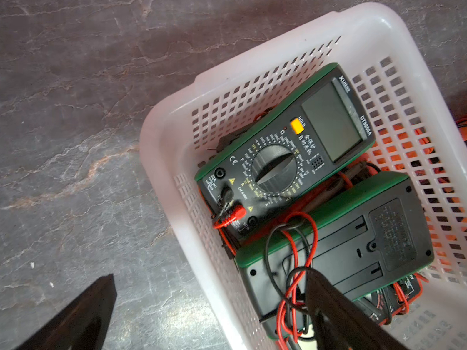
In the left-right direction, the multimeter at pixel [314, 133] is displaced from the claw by 9.7cm to the right.
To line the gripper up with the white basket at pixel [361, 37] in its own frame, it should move 14.7cm to the right and 11.1cm up.
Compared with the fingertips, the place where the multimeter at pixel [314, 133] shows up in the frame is higher.
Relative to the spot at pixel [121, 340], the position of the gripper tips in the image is higher.
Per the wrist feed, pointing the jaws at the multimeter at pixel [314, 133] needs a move up.
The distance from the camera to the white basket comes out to 19.2cm.
